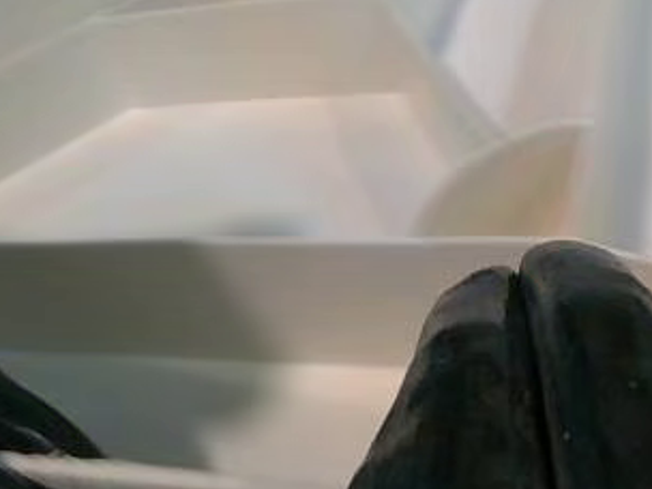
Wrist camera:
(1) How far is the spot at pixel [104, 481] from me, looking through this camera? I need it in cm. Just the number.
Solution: 12.5
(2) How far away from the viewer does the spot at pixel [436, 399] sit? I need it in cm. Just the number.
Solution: 6.9
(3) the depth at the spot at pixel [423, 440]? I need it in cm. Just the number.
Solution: 6.7
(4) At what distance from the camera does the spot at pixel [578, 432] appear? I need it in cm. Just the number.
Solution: 6.2
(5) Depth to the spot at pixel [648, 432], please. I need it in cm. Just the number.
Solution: 6.0
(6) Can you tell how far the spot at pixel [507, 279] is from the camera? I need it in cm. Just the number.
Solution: 9.2
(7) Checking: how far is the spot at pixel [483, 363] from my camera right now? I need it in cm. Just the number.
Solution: 7.1
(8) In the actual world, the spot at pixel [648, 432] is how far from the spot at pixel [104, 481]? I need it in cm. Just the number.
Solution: 8.5
